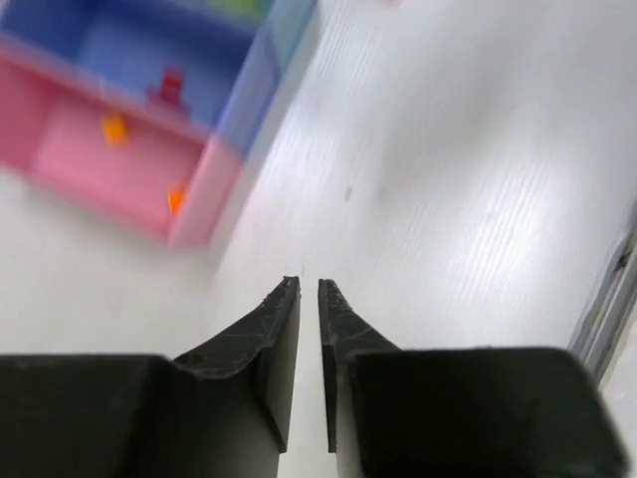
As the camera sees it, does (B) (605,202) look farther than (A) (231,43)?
Yes

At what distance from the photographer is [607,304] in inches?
12.02

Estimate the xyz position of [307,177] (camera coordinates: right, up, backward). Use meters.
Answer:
(-0.012, 0.053, -0.312)

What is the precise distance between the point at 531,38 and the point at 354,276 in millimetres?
238

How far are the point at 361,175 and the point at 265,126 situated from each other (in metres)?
0.087

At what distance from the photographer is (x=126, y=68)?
313 mm

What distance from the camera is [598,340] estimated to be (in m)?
0.305

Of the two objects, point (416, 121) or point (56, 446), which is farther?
point (416, 121)

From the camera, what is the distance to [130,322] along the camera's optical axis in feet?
1.033

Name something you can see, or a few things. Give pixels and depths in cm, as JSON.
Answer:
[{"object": "containers", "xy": [105, 164], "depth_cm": 31.3}]

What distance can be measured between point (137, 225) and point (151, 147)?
79mm

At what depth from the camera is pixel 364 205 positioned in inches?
12.24

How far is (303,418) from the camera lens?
1.018ft

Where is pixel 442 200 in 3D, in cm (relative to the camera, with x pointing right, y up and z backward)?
(9.6, 3.5, -30.9)

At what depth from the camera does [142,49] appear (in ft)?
1.028

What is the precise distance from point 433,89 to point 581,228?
162mm

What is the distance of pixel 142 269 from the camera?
315mm

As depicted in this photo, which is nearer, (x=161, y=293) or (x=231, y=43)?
(x=231, y=43)
